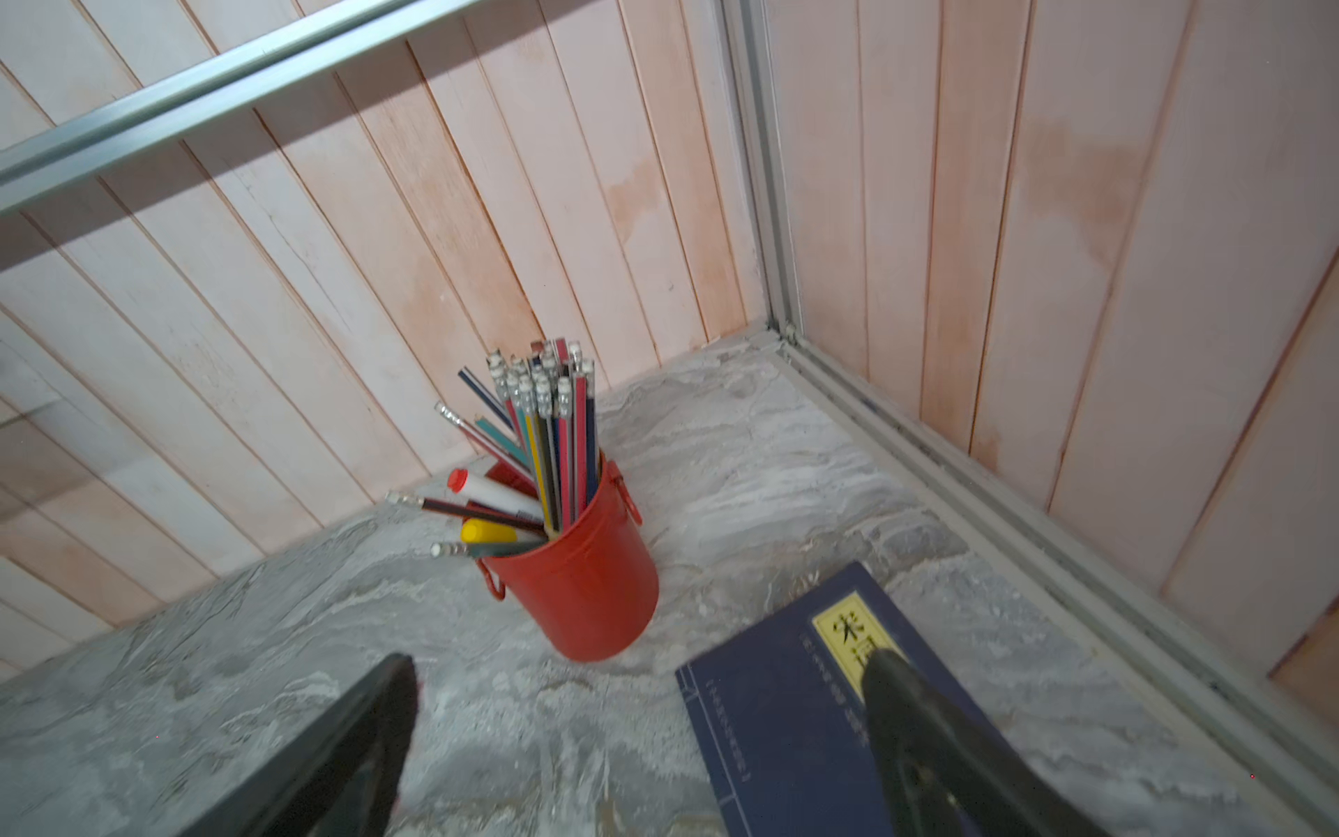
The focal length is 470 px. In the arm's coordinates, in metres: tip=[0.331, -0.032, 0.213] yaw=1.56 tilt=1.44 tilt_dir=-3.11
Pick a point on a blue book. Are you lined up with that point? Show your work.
Blue book: pixel (783, 724)
Spot straight below the gripper: below the image
Error right in the image ≈ 0.009 m
Error up in the image ≈ 0.068 m
Image right, in the arm's axes = (cos(yaw), sin(yaw)) = (cos(1.56), sin(1.56)) = (0.011, 1.000)
Image up, in the arm's axes = (-sin(yaw), cos(yaw)) = (-1.000, 0.011)
Move = error right × image right + error up × image up = 0.009 × (0.011, 1.000) + 0.068 × (-1.000, 0.011) = (-0.068, 0.010) m
Target = tip + move = (0.331, -0.032) + (-0.068, 0.010) = (0.263, -0.022) m
Distance to move = √((-0.068)² + 0.010²) = 0.069 m
Lined up (within 0.02 m)? 0.069 ≥ 0.02, so no
